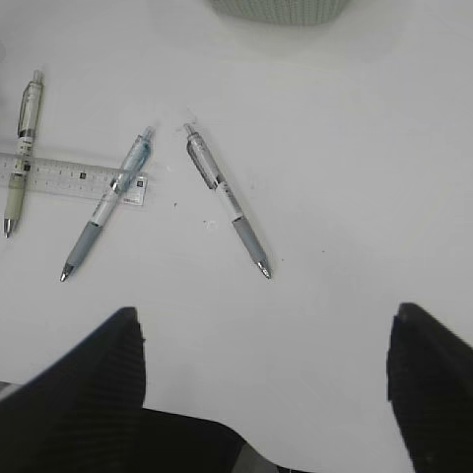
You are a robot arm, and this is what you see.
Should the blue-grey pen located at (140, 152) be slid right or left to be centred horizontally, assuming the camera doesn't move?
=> Right.
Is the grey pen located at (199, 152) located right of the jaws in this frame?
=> No.
